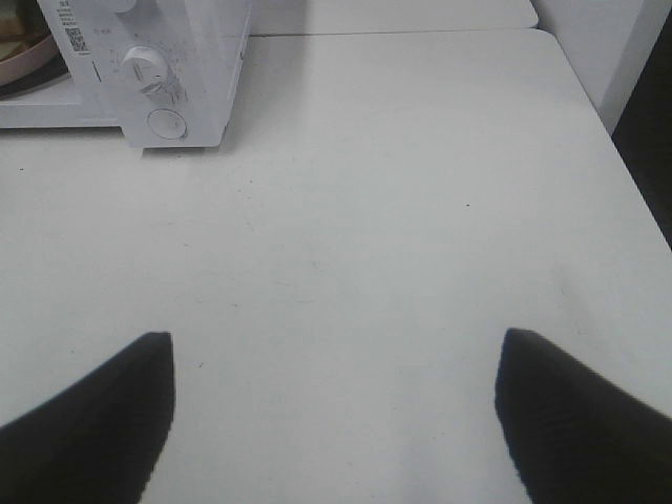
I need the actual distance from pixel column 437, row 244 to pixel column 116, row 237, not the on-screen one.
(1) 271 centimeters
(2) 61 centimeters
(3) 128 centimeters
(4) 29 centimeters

4

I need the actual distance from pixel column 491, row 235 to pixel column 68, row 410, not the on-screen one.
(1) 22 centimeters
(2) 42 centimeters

2

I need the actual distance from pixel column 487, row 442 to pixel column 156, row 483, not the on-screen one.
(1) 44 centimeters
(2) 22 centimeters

2

